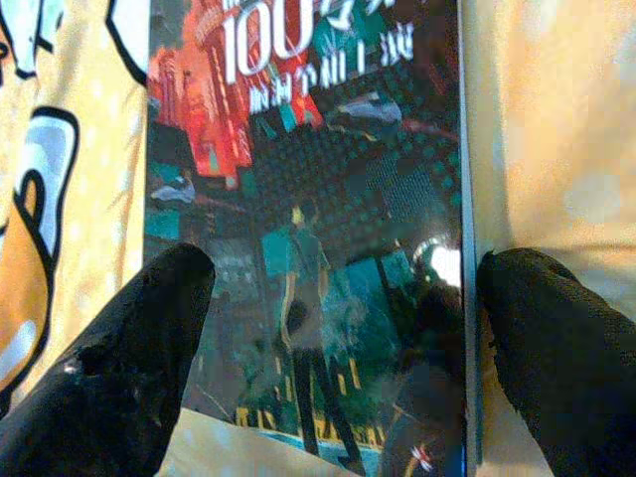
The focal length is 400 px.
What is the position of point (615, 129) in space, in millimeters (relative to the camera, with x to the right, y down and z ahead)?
(62, -22, 83)

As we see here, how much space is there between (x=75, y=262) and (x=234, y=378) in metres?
0.138

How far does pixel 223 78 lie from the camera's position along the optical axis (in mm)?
147

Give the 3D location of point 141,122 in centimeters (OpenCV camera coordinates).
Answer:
(-8.4, -5.5, 19.1)

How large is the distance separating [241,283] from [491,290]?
79 mm

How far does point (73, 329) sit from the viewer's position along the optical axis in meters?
0.222

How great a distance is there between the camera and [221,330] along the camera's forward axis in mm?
143

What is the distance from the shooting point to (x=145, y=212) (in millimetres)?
177

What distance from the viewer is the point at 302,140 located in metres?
0.121

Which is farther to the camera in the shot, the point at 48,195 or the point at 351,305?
the point at 48,195

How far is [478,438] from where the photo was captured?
0.334ft

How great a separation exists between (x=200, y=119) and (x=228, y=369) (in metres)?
0.094

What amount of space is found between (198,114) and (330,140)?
0.067m

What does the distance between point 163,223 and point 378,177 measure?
0.103 m

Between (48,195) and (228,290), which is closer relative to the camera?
(228,290)

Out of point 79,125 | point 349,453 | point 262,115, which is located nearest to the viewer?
point 349,453

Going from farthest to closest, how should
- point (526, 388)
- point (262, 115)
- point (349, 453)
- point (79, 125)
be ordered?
point (79, 125) → point (262, 115) → point (349, 453) → point (526, 388)

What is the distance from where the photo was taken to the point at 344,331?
113 millimetres

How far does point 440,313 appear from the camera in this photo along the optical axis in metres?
0.095

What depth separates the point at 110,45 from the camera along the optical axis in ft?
0.695

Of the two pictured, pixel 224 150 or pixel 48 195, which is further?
pixel 48 195

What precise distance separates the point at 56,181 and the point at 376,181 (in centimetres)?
22.1

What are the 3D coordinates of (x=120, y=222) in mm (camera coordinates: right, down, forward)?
(-97, -8, 197)
